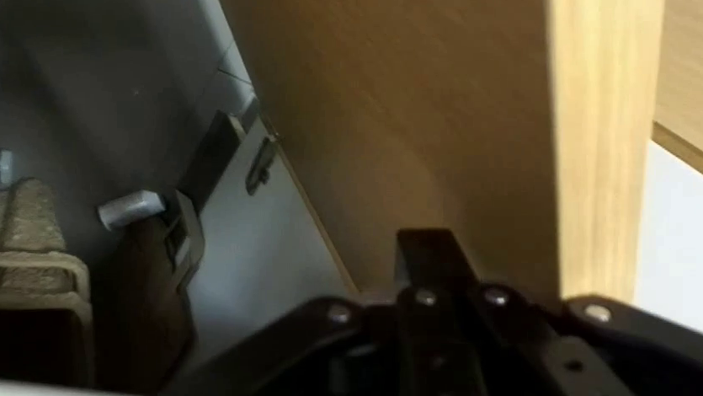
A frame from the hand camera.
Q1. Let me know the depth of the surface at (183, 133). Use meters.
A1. 0.932

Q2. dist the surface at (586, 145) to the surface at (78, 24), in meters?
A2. 0.813

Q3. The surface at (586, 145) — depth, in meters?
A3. 0.106

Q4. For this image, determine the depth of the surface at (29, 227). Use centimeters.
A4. 75.8

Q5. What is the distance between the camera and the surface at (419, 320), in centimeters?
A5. 11.9

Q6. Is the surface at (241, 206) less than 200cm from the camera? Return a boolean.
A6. True

